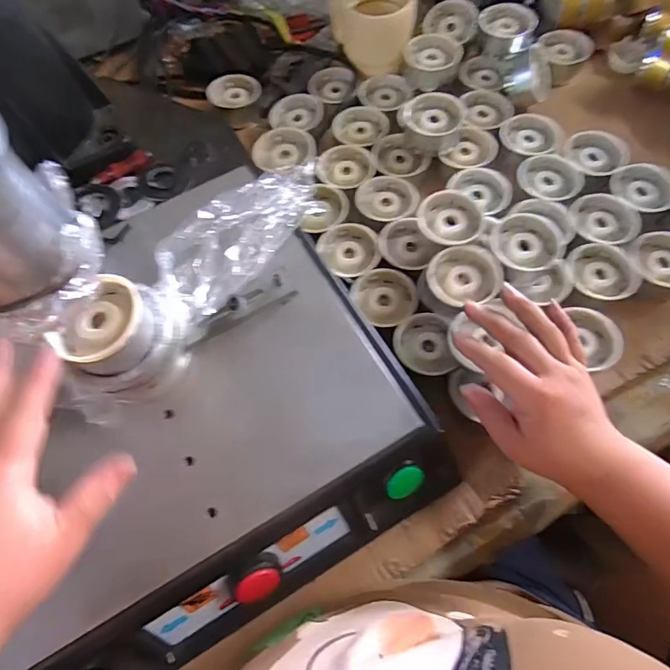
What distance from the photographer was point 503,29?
23.38 inches

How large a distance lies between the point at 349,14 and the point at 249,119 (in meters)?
0.188

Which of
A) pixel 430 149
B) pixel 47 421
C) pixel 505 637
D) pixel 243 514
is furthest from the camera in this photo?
pixel 430 149

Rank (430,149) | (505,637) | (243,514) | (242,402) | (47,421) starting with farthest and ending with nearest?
1. (430,149)
2. (242,402)
3. (243,514)
4. (47,421)
5. (505,637)

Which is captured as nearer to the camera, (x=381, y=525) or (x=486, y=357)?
(x=486, y=357)

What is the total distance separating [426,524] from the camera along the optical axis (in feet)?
1.324

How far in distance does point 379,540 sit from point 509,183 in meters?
0.421

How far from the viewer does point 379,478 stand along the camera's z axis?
1.211 feet

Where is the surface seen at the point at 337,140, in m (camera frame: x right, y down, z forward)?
(0.003, -0.258, 0.583)

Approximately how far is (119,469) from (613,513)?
1.145 ft

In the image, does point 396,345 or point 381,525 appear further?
point 396,345

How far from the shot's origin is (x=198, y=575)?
0.324 meters

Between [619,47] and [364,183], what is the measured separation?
46.8 cm

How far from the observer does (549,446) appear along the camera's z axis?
0.338 m

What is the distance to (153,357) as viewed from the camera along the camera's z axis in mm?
340

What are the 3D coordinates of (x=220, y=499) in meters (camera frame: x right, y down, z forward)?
(-0.089, 0.128, 0.342)

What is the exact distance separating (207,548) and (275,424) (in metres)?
0.105

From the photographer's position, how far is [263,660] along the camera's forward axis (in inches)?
12.53

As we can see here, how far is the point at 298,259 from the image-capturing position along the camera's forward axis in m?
0.433

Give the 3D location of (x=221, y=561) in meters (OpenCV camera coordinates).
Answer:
(-0.085, 0.169, 0.329)

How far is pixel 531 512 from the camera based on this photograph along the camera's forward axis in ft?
1.357

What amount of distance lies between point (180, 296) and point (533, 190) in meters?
0.415

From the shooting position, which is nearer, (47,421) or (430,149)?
(47,421)
